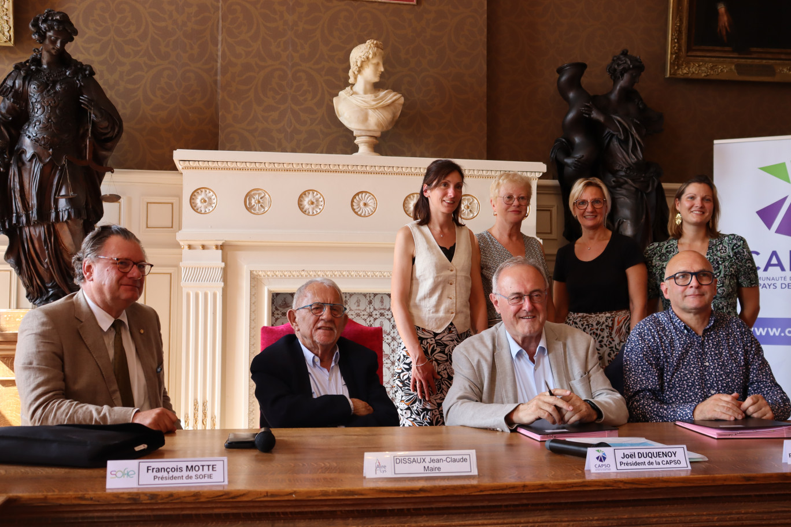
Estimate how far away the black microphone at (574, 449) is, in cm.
137.7
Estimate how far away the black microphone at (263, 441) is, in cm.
141.6
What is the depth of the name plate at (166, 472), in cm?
114.4
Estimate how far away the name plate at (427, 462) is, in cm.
120.7
